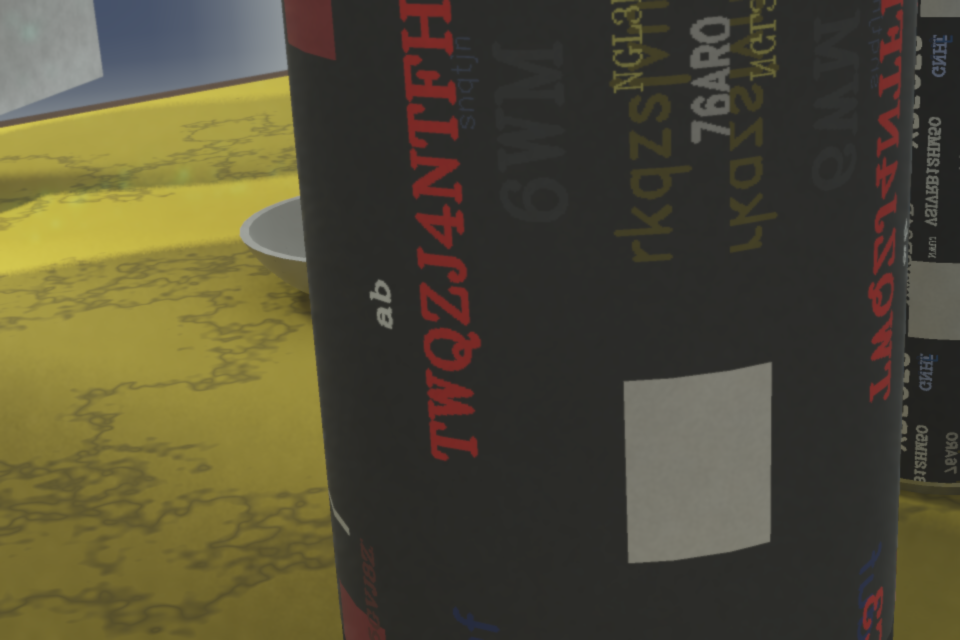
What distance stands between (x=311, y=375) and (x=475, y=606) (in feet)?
0.835

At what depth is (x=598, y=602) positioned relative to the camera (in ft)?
0.683

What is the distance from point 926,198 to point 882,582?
0.135 meters

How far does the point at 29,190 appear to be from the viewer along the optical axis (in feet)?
2.260

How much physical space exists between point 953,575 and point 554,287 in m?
0.176

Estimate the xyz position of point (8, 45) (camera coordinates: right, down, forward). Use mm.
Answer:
(-1502, -875, 5065)

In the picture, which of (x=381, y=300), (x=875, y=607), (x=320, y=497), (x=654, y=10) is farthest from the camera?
(x=320, y=497)

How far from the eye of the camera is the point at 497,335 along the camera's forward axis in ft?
0.652

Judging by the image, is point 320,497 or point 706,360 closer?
point 706,360

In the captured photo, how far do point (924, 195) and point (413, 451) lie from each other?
17.4cm

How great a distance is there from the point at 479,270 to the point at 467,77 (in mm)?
24

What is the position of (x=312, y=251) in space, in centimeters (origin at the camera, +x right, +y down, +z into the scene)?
(-2.3, -1.0, 22.3)

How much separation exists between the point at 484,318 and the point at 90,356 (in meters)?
0.314

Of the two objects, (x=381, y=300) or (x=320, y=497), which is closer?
(x=381, y=300)

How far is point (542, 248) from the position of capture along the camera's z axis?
0.193 metres

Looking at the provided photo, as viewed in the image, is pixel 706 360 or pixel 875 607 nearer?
pixel 706 360

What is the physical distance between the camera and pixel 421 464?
0.695 feet

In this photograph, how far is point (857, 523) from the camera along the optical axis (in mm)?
219

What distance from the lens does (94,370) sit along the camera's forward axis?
0.477m

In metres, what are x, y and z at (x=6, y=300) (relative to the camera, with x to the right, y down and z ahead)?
(-0.162, -0.007, 0.545)

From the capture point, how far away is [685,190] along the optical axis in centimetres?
19.0

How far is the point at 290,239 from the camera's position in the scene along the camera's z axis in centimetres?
54.9

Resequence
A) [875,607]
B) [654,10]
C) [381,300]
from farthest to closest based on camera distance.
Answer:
[875,607] → [381,300] → [654,10]
